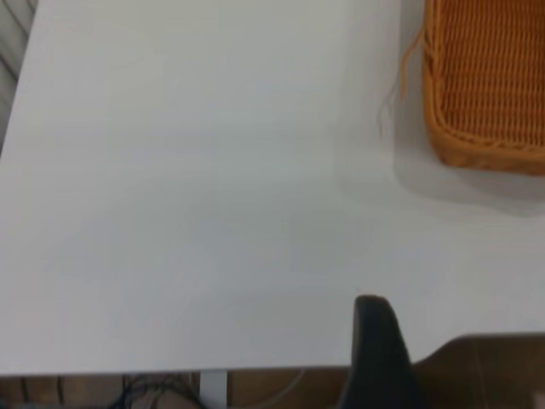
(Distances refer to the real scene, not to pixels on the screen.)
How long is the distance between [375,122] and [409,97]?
1.93 inches

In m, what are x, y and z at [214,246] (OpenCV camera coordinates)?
(-0.062, 0.035, 0.501)

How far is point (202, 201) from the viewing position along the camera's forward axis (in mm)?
519

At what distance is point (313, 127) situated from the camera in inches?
21.72

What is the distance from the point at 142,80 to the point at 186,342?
0.29 metres

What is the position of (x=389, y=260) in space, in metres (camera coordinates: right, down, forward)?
(0.105, 0.047, 0.495)

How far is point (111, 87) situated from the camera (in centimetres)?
57.2

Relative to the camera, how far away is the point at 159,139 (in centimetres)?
54.7

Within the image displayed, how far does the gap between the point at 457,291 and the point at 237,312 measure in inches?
8.00

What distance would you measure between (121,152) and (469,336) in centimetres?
38.2

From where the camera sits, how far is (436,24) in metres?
0.49

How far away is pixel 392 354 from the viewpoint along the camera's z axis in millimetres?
98

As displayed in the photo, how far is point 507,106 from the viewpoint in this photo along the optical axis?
1.772 feet

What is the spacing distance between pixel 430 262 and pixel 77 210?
0.34 meters

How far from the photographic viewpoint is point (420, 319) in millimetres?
473

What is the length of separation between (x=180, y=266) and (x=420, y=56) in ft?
1.14

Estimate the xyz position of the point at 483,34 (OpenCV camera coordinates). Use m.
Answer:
(0.224, -0.193, 0.576)

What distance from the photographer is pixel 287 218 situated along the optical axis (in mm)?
511
